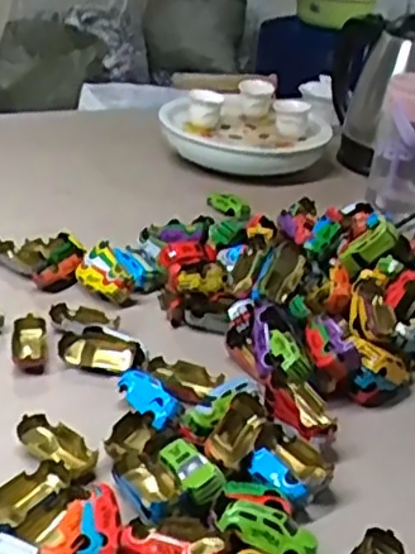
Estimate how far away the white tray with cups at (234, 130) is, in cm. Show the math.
Edges: (162, 134), (333, 134)
Real span ≈ 24.2 cm
Apparent span = 333 - 162 = 171 px
Focal length ≈ 750 px
Depth = focal length · real span / apparent span = 750 · 24.2 / 171 = 106.1 cm
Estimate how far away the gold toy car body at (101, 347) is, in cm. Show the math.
Edges: (59, 340), (145, 360)
Real span ≈ 7.7 cm
Apparent span = √((145 - 59)² + (360 - 340)²) = 88 px
Depth = focal length · real span / apparent span = 750 · 7.7 / 88 = 65.6 cm
